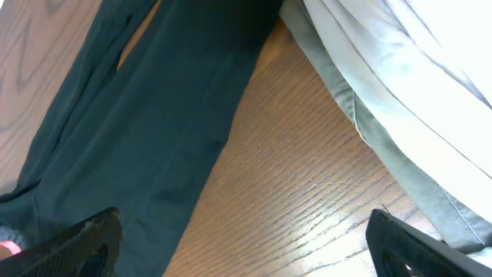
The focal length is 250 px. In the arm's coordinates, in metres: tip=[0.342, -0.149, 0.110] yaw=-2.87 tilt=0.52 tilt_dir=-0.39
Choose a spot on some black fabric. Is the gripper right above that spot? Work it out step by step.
Black fabric: pixel (131, 138)
Spot straight below the gripper: (304, 163)
Offset right in the picture ≈ -0.196 m
Offset up in the picture ≈ 0.010 m
Picture right, in the arm's axes = (cos(yaw), sin(yaw)) = (cos(-2.87), sin(-2.87)) = (-0.963, -0.268)
Picture up, in the arm's axes = (-sin(yaw), cos(yaw)) = (0.268, -0.963)
Move = offset right × picture right + offset up × picture up = -0.196 × (-0.963, -0.268) + 0.010 × (0.268, -0.963) = (0.191, 0.043) m
New position = tip + move = (0.342, -0.149) + (0.191, 0.043) = (0.533, -0.106) m
Length of the move = √(0.191² + 0.043²) = 0.196 m
Lined up (within 0.02 m)? 0.196 ≥ 0.02, so no
